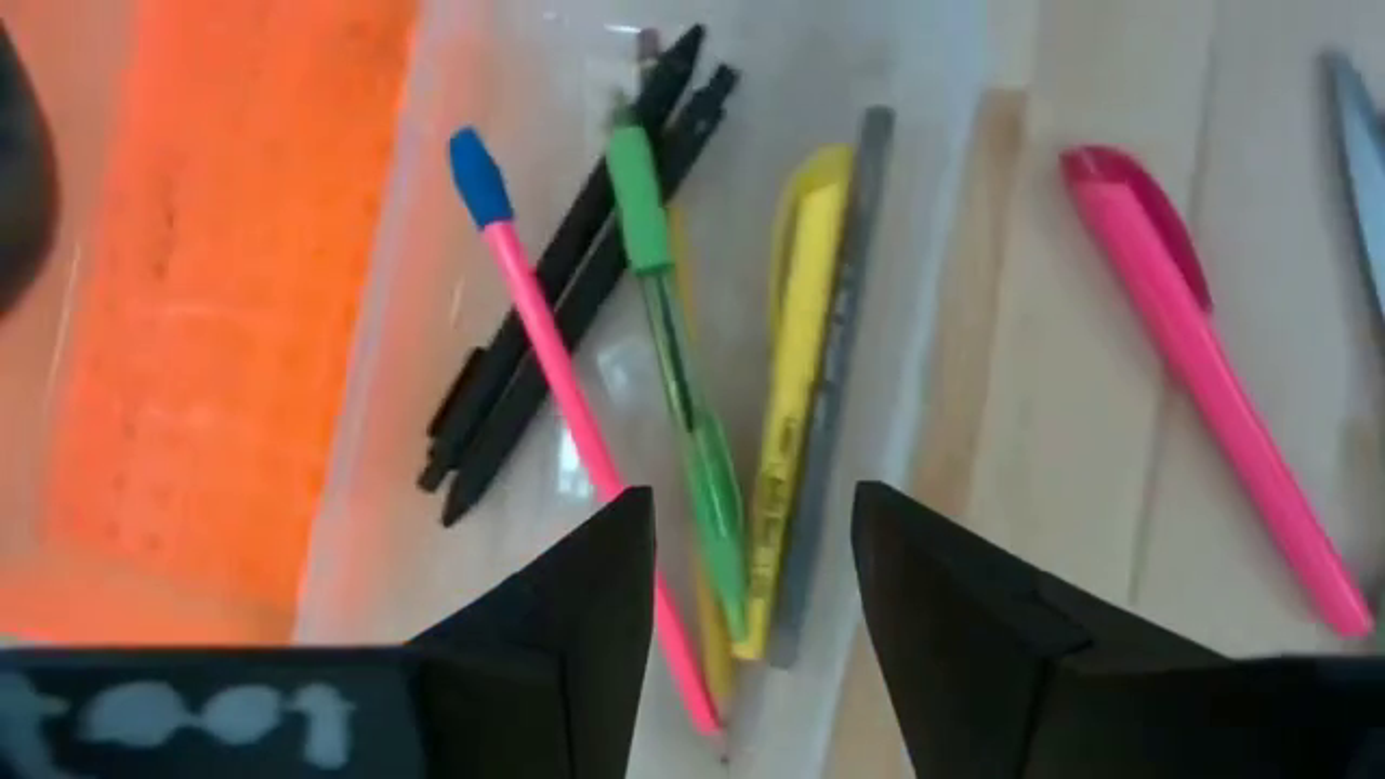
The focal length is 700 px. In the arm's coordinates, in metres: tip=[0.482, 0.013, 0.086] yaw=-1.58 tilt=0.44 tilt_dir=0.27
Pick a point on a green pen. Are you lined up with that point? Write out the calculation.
Green pen: at (704, 451)
Going straight down, the gripper lands at: (775, 491)
Error right in the image ≈ -0.018 m
Error up in the image ≈ 0.011 m
Image right, in the arm's axes = (cos(yaw), sin(yaw)) = (cos(-1.58), sin(-1.58)) = (-0.009, -1.000)
Image up, in the arm's axes = (-sin(yaw), cos(yaw)) = (1.000, -0.009)
Move = error right · image right + error up · image up = -0.018 · (-0.009, -1.000) + 0.011 · (1.000, -0.009) = (0.011, 0.018) m
New position = tip + move = (0.482, 0.013) + (0.011, 0.018) = (0.493, 0.031) m
Length of the move = √(0.011² + 0.018²) = 0.021 m
Lined up (within 0.02 m)? 0.021 ≥ 0.02, so no
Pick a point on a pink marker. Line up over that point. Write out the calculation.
Pink marker: at (1128, 213)
Going straight down, the gripper lands at: (775, 491)
Error right in the image ≈ 0.089 m
Error up in the image ≈ 0.069 m
Image right, in the arm's axes = (cos(yaw), sin(yaw)) = (cos(-1.58), sin(-1.58)) = (-0.009, -1.000)
Image up, in the arm's axes = (-sin(yaw), cos(yaw)) = (1.000, -0.009)
Move = error right · image right + error up · image up = 0.089 · (-0.009, -1.000) + 0.069 · (1.000, -0.009) = (0.068, -0.090) m
New position = tip + move = (0.482, 0.013) + (0.068, -0.090) = (0.550, -0.077) m
Length of the move = √(0.068² + (-0.090)²) = 0.113 m
Lined up before moving (within 0.02 m)? 0.113 ≥ 0.02, so no
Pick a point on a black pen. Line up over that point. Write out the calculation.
Black pen: at (700, 120)
Going straight down, the gripper lands at: (775, 491)
Error right in the image ≈ -0.017 m
Error up in the image ≈ 0.094 m
Image right, in the arm's axes = (cos(yaw), sin(yaw)) = (cos(-1.58), sin(-1.58)) = (-0.009, -1.000)
Image up, in the arm's axes = (-sin(yaw), cos(yaw)) = (1.000, -0.009)
Move = error right · image right + error up · image up = -0.017 · (-0.009, -1.000) + 0.094 · (1.000, -0.009) = (0.094, 0.016) m
New position = tip + move = (0.482, 0.013) + (0.094, 0.016) = (0.576, 0.029) m
Length of the move = √(0.094² + 0.016²) = 0.095 m
Lined up before moving (within 0.02 m)? 0.095 ≥ 0.02, so no
